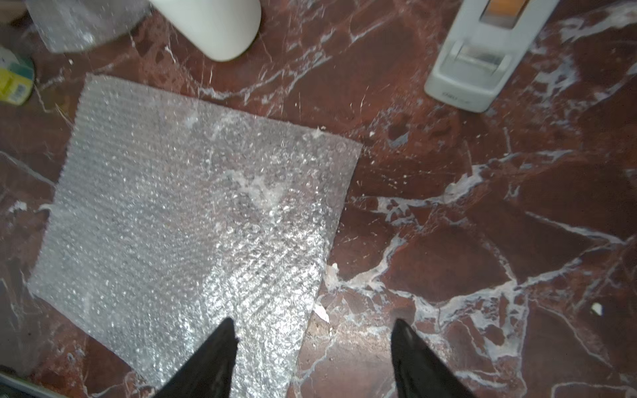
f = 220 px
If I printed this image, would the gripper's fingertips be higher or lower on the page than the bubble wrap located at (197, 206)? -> lower
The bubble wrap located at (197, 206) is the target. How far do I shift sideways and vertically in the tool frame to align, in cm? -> left by 13.1 and down by 3.2
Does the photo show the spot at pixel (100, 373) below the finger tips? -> yes
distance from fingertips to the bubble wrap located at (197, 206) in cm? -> 21.0
